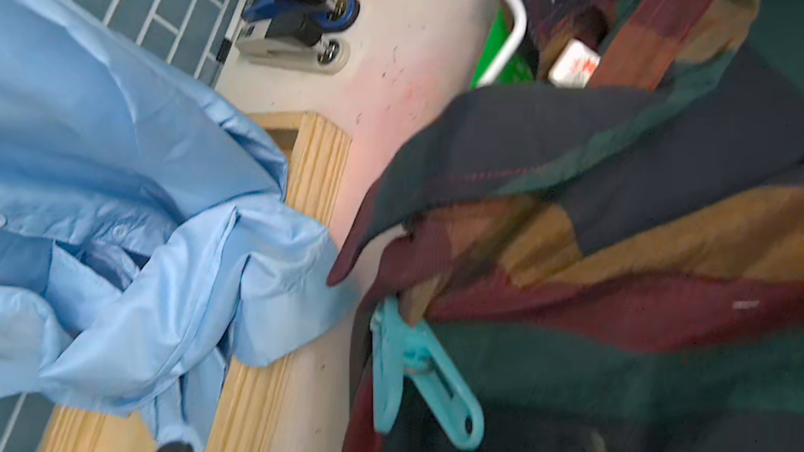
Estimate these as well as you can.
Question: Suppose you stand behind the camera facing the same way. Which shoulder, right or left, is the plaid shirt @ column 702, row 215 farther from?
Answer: left

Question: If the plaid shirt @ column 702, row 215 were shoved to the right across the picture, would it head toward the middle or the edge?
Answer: the edge

